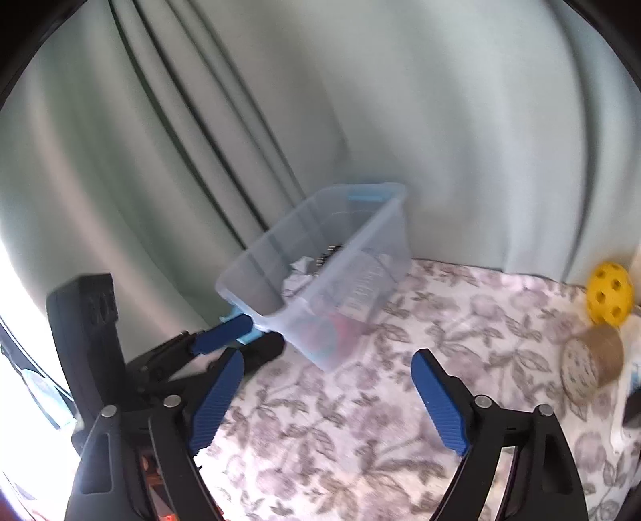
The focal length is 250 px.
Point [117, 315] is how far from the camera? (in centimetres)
14.3 centimetres.

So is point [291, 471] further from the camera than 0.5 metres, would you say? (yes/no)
No.

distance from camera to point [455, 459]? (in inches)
7.3 inches.

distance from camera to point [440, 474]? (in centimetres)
18.1 centimetres.

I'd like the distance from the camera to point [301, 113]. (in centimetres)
33.9 centimetres.

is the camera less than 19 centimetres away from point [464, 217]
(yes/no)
No.

